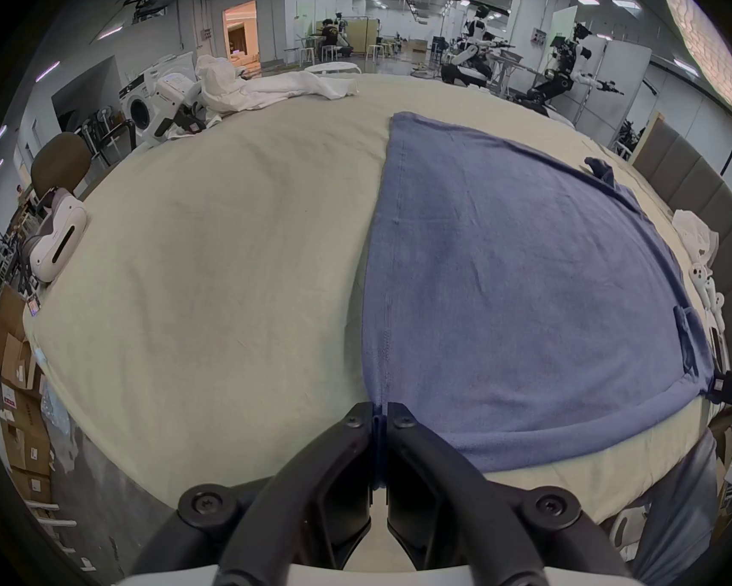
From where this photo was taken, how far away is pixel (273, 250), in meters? 0.187 meters.
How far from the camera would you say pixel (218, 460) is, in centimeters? 11.1 centimeters.
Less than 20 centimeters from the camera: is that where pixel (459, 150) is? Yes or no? No.
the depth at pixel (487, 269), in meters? 0.182 meters.
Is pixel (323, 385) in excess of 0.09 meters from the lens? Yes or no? Yes.
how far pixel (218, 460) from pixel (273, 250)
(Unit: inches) 6.3 inches.
